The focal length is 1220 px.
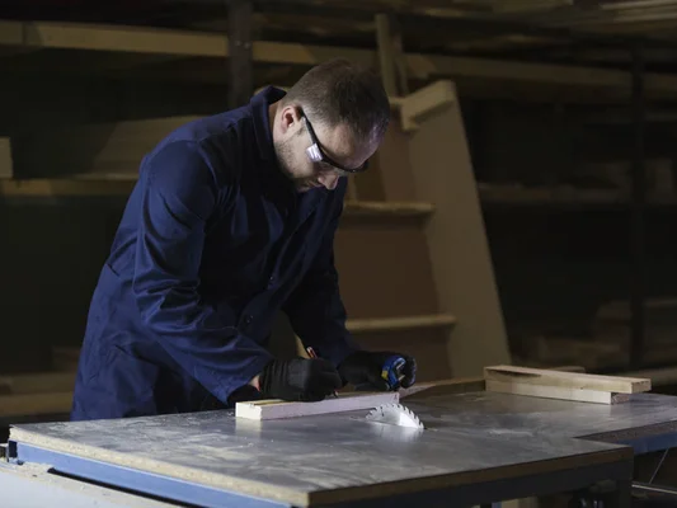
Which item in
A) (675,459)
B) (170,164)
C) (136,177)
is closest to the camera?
(170,164)

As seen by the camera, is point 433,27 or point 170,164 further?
point 433,27

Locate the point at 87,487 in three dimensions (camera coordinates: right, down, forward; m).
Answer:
(-0.47, 0.44, 2.30)

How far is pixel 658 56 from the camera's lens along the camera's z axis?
605 cm

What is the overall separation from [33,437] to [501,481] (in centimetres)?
97

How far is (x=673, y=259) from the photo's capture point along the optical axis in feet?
23.3

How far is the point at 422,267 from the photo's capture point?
16.0ft

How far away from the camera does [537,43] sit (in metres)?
5.69

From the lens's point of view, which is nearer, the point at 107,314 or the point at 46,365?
the point at 107,314

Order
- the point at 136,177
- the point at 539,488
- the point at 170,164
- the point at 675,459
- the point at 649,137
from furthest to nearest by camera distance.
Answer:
the point at 649,137 > the point at 675,459 > the point at 136,177 > the point at 170,164 > the point at 539,488

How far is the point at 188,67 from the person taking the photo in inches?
194

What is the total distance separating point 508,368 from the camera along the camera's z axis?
3.39m

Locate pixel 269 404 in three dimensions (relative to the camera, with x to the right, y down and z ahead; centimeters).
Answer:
(-16, 34, 278)

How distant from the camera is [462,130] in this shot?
4804 millimetres

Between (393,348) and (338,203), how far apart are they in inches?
62.8

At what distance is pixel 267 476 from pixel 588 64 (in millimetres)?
4731

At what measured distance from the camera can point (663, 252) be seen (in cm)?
705

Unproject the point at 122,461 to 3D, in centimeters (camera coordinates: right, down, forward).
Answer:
(-40, 38, 224)

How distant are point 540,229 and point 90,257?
99.1 inches

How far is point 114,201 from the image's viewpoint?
4.97 meters

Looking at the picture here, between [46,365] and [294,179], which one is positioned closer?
[294,179]

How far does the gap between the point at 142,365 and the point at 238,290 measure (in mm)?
295

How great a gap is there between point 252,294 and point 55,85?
8.78ft
